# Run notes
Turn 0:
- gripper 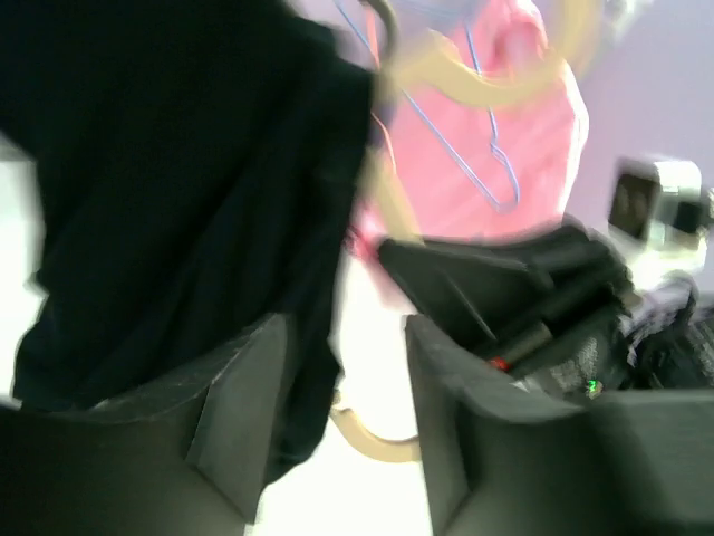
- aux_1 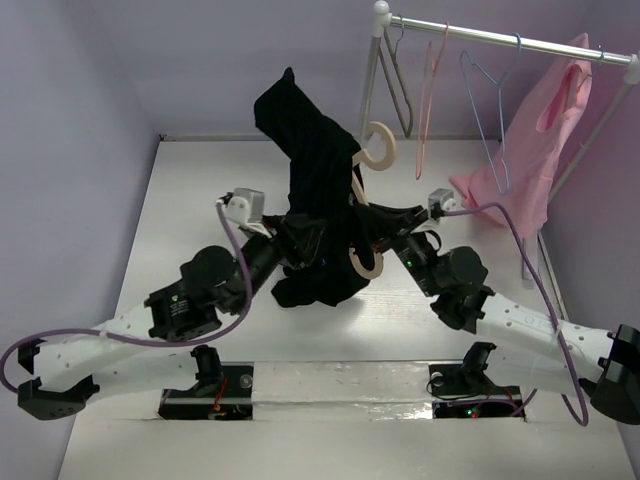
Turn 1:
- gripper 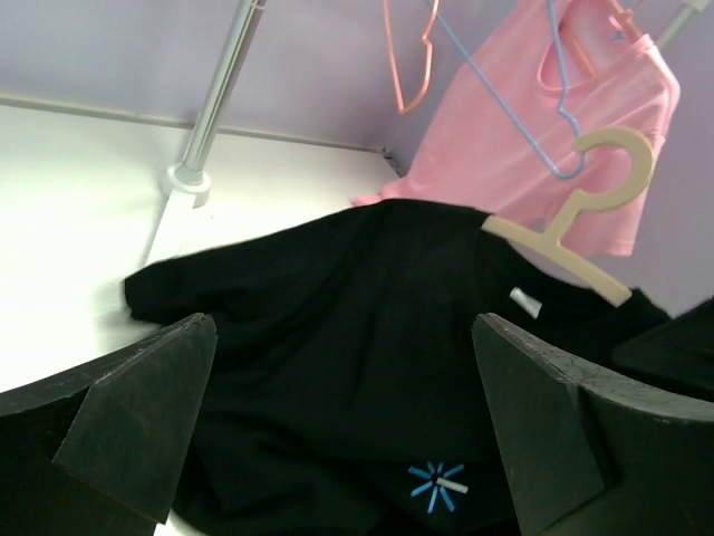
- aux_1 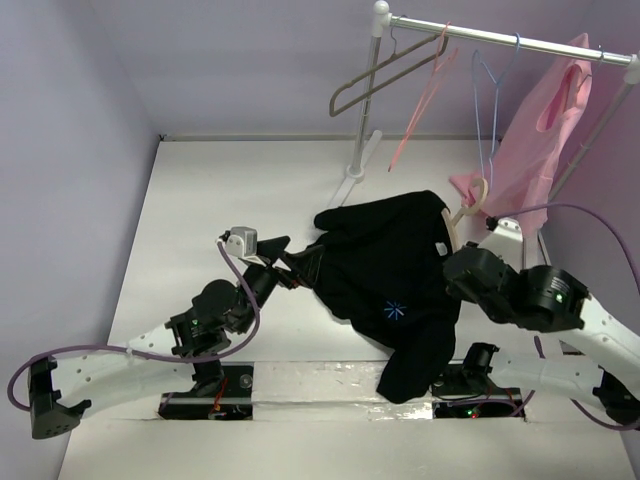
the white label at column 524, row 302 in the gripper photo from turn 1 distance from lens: 0.40 m
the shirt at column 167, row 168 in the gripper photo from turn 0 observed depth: 0.19 m
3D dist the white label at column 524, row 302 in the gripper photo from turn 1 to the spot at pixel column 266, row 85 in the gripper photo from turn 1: 0.56 m
